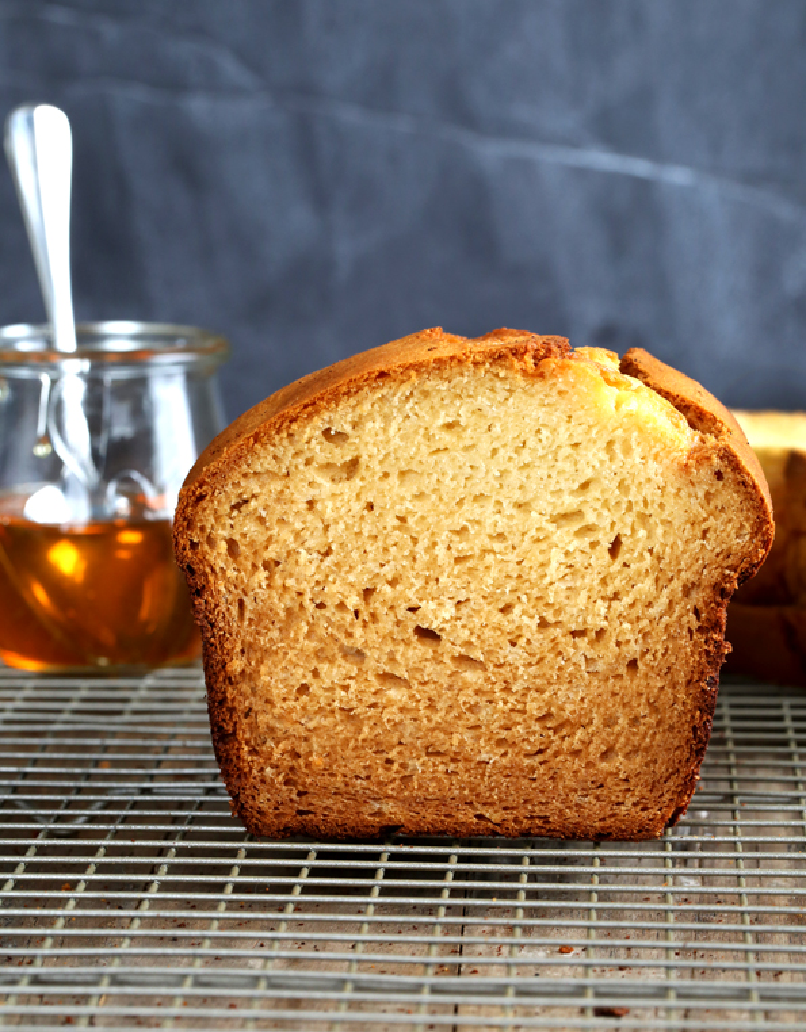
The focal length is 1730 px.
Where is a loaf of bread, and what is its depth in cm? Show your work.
Location: (472, 589)
Edge pixels: (207, 662), (768, 504)
Apparent size = √((768 - 207)² + (662 - 504)²) = 583 px
Actual size ≈ 11.5 cm
Distance = focal length · actual size / apparent size = 1730 · 11.5 / 583 = 34.1 cm
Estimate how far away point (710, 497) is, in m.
0.336
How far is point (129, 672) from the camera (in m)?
0.438
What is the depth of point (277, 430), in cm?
33.3
